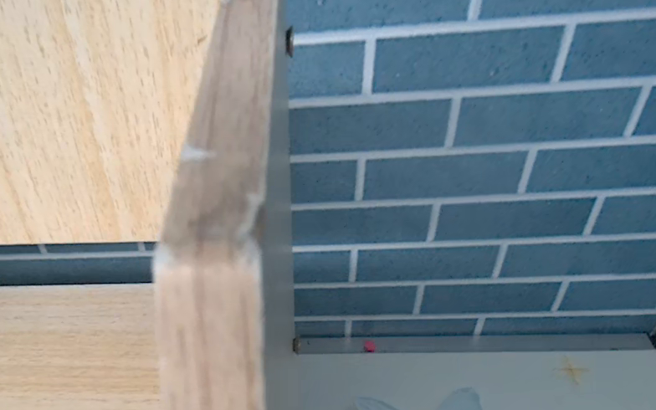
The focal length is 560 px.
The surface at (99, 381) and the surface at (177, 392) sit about 155 millimeters from each other.
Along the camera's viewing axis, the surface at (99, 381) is 188 millimeters out.
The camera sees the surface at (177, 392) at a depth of 55 millimeters.
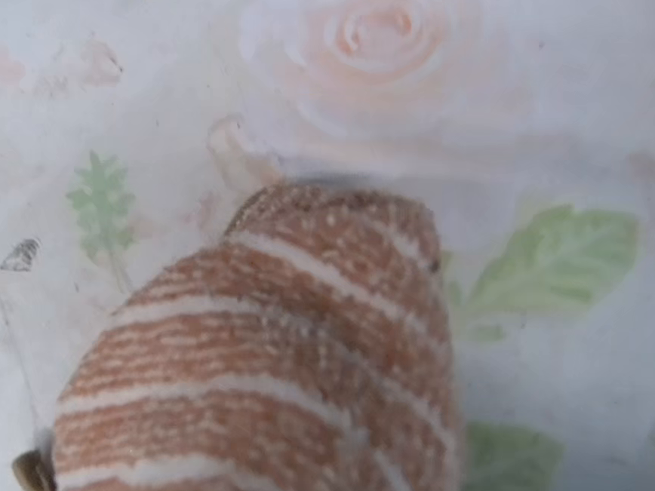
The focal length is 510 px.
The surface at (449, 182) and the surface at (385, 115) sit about 30 millimeters from each other.
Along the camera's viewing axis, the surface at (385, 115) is 188 millimeters out.
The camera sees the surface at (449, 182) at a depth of 183 millimeters.
